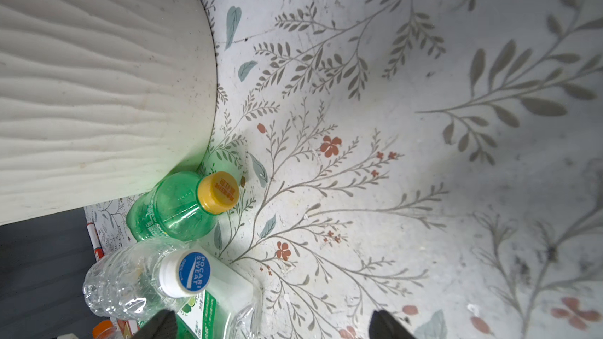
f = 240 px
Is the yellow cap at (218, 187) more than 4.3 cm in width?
No

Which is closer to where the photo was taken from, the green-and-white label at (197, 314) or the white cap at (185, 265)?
white cap

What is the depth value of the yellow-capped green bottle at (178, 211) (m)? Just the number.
0.204

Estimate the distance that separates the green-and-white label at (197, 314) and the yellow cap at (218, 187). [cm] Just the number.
12.3

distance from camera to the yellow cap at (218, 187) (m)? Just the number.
0.184

